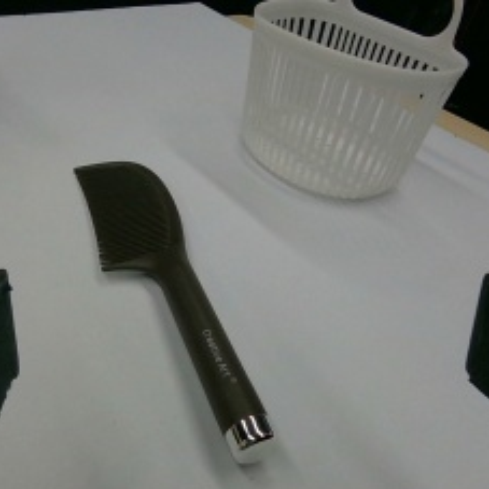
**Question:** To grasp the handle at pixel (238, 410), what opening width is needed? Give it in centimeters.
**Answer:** 1.8 centimeters

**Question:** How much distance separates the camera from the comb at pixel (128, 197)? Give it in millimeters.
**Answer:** 290 millimeters

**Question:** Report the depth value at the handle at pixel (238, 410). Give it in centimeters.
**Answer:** 17.4 centimeters

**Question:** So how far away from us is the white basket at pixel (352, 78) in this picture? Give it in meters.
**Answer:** 0.262 meters

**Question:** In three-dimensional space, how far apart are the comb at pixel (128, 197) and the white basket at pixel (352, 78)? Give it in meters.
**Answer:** 0.147 meters

